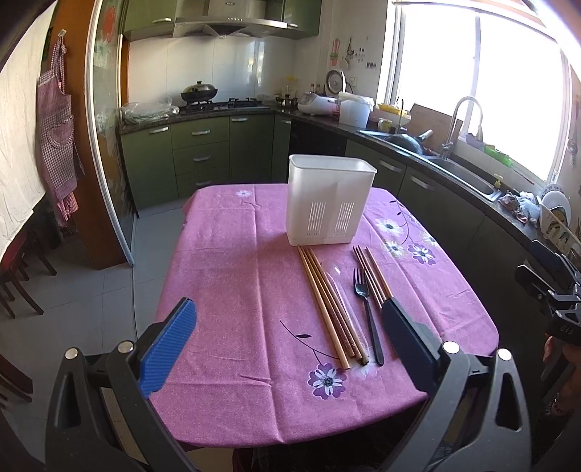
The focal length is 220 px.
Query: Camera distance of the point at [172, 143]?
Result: Roughly 142.6 cm.
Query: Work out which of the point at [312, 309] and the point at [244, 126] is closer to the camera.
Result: Pretty sure it's the point at [312, 309].
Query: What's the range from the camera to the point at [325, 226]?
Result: Roughly 40.1 cm.
